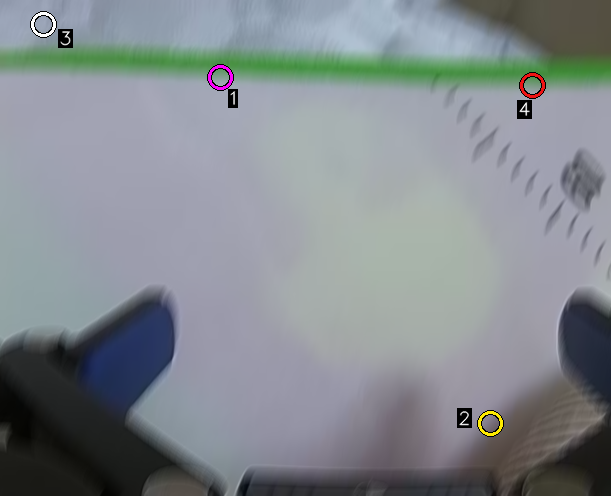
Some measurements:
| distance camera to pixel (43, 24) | 254 mm |
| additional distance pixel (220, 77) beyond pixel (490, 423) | 50 mm |
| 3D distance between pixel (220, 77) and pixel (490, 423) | 168 mm |
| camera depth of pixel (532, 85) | 328 mm |
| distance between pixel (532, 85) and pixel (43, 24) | 252 mm |
